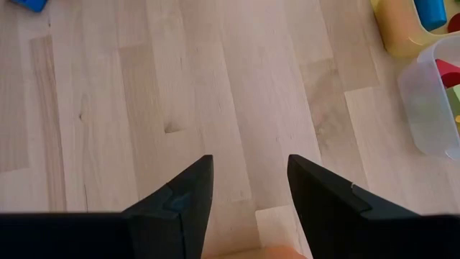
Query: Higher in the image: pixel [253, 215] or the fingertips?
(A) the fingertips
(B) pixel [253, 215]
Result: A
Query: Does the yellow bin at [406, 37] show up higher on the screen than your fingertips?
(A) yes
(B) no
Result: A
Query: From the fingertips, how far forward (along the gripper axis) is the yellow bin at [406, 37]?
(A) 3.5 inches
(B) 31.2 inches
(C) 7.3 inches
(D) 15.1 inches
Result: C
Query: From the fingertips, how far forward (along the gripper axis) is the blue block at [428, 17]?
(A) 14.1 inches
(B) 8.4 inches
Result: B
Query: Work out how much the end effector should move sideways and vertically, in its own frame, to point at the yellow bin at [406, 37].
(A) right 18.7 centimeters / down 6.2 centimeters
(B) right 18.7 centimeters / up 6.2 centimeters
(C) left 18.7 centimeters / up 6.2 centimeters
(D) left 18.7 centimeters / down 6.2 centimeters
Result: B
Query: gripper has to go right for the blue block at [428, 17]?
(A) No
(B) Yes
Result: B
